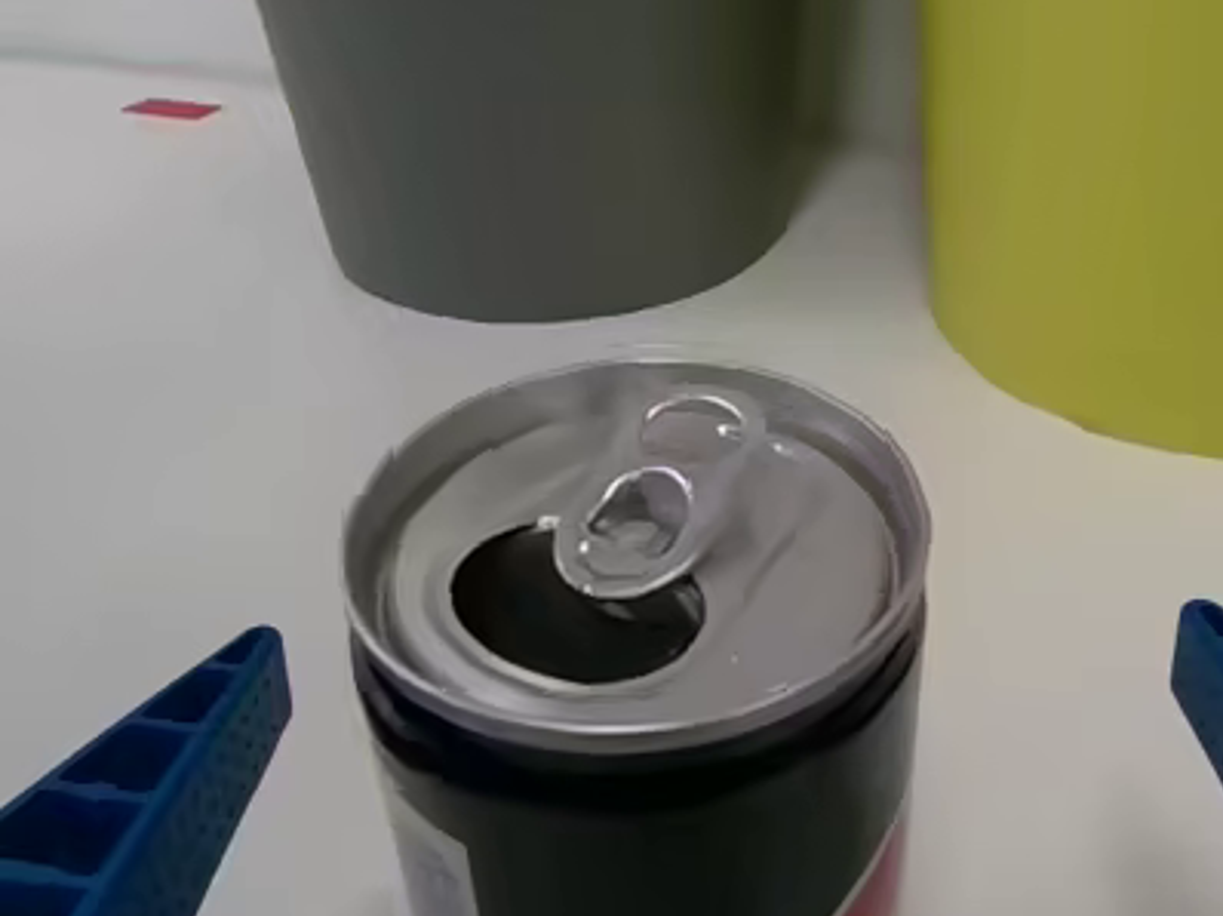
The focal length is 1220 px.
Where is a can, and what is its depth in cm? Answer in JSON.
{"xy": [646, 794], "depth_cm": 9.0}
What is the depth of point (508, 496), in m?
0.114
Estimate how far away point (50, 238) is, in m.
0.423
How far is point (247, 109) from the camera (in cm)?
54.5
